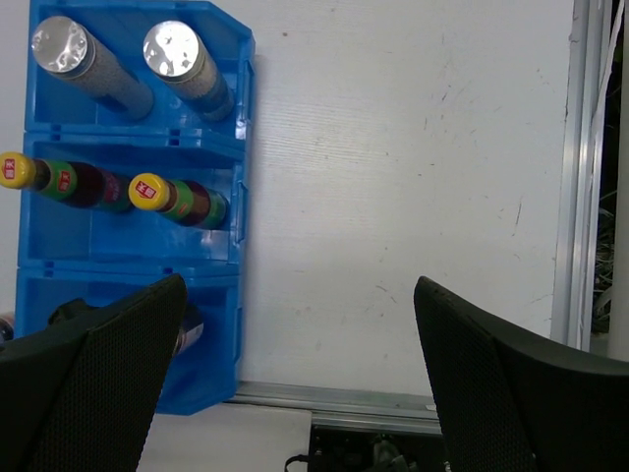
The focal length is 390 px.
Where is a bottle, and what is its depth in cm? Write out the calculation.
Pixel: (77, 184)
Opposite edges: (62, 201), (68, 162)
Apparent size = √((68 − 62)² + (201 − 162)²) = 39 px
True size ≈ 4.1 cm
Depth = focal length × true size / apparent size = 390 × 4.1 / 39 = 41.0 cm
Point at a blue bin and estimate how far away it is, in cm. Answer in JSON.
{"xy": [201, 378], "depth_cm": 50.3}
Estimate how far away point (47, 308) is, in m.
0.459
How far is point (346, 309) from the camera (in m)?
0.524
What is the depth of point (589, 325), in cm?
52.1
